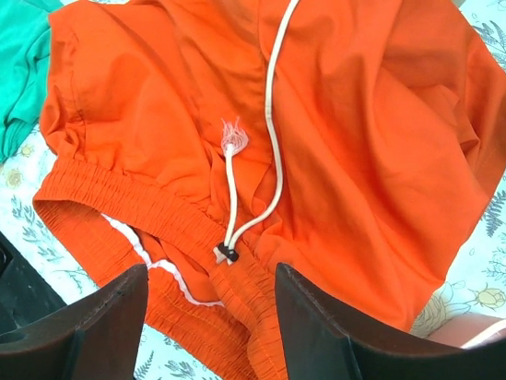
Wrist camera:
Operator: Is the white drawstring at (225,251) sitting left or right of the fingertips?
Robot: I'm going with right.
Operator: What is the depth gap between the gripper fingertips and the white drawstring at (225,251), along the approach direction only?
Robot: Roughly 4.0 inches.
